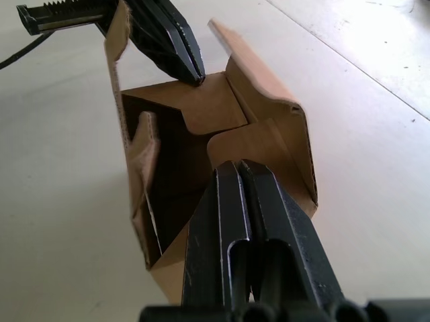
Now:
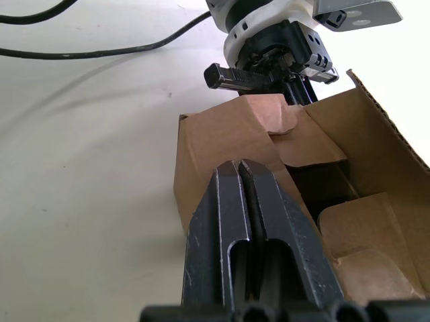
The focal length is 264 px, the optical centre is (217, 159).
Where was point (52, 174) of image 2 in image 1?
[20, 183]
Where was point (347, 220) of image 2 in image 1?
[233, 148]
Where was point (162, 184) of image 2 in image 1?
[116, 174]
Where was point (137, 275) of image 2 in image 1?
[96, 252]
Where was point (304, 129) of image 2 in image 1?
[211, 92]
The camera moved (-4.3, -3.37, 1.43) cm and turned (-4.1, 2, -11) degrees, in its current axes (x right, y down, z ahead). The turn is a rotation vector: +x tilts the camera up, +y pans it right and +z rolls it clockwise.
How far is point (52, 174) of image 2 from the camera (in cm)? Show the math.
In image 1: (20, 183)
Lens distortion: too large to triangulate
Depth ≈ 16.9 cm
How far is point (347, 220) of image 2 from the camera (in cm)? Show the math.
In image 1: (233, 148)
Lens distortion: small
With the camera's turn undone = (233, 148) rotated by (4.1, -2, 11) degrees = (228, 132)
Parallax in x = 228 - 347 = -119 px
Pixels from centre = 228 - 217 = 11 px
Depth = (focal length · move right - pixels from centre · move ahead) / parallax = (264 · (-4.3) - 11 · 1.43) / (-119) = (-1135.2 - 15.73) / (-119) = -1150.93 / (-119) = 9.7 cm
